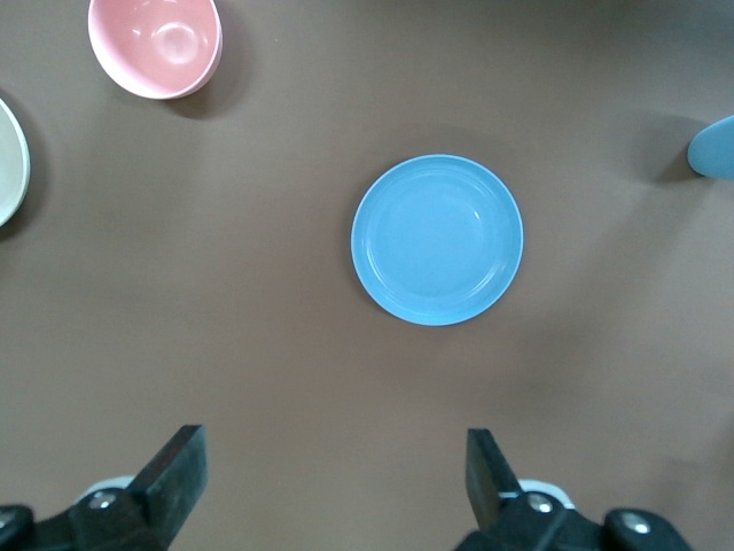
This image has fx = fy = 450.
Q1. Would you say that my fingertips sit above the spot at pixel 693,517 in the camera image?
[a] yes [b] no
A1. a

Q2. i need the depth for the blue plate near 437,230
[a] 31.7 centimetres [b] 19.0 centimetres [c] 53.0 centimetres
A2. c

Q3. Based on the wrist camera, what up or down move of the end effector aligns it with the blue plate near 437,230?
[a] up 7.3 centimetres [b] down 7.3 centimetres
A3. a

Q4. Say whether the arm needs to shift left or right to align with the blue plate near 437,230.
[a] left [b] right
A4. b

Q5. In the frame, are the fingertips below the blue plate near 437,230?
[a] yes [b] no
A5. a

